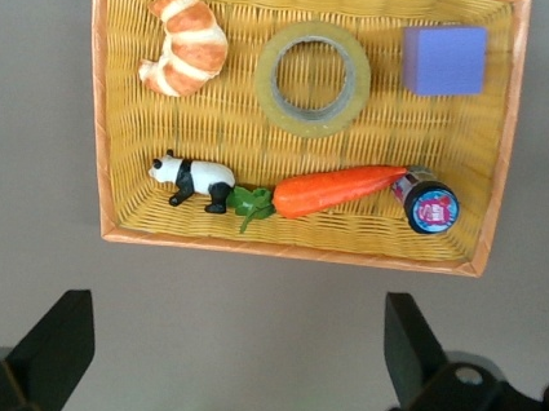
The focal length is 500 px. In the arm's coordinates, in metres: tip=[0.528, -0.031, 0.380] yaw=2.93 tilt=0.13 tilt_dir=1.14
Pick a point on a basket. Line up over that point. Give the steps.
Basket: at (460, 135)
Spot straight below the gripper: (270, 116)
Error right in the image ≈ 0.199 m
Error up in the image ≈ -0.021 m
Image right, in the arm's axes = (cos(yaw), sin(yaw)) = (cos(2.93), sin(2.93)) = (-0.978, 0.210)
Image up, in the arm's axes = (-sin(yaw), cos(yaw)) = (-0.210, -0.978)
Move = error right × image right + error up × image up = 0.199 × (-0.978, 0.210) + (-0.021) × (-0.210, -0.978) = (-0.190, 0.062) m
Goal = tip + move = (0.528, -0.031) + (-0.190, 0.062) = (0.338, 0.031) m
Distance to move = √((-0.190)² + 0.062²) = 0.200 m
Lined up before the move (within 0.02 m)? 0.200 ≥ 0.02, so no
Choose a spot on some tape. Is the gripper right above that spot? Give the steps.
Tape: at (305, 122)
Spot straight below the gripper: (270, 116)
Error right in the image ≈ 0.035 m
Error up in the image ≈ 0.002 m
Image right, in the arm's axes = (cos(yaw), sin(yaw)) = (cos(2.93), sin(2.93)) = (-0.978, 0.210)
Image up, in the arm's axes = (-sin(yaw), cos(yaw)) = (-0.210, -0.978)
Move = error right × image right + error up × image up = 0.035 × (-0.978, 0.210) + 0.002 × (-0.210, -0.978) = (-0.035, 0.005) m
Goal = tip + move = (0.528, -0.031) + (-0.035, 0.005) = (0.493, -0.026) m
Distance to move = √((-0.035)² + 0.005²) = 0.035 m
Lined up (within 0.02 m)? 0.035 ≥ 0.02, so no
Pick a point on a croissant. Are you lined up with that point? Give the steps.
Croissant: at (195, 47)
Spot straight below the gripper: (270, 116)
Error right in the image ≈ -0.067 m
Error up in the image ≈ 0.077 m
Image right, in the arm's axes = (cos(yaw), sin(yaw)) = (cos(2.93), sin(2.93)) = (-0.978, 0.210)
Image up, in the arm's axes = (-sin(yaw), cos(yaw)) = (-0.210, -0.978)
Move = error right × image right + error up × image up = -0.067 × (-0.978, 0.210) + 0.077 × (-0.210, -0.978) = (0.049, -0.089) m
Goal = tip + move = (0.528, -0.031) + (0.049, -0.089) = (0.577, -0.120) m
Distance to move = √(0.049² + (-0.089)²) = 0.102 m
Lined up (within 0.02 m)? 0.102 ≥ 0.02, so no
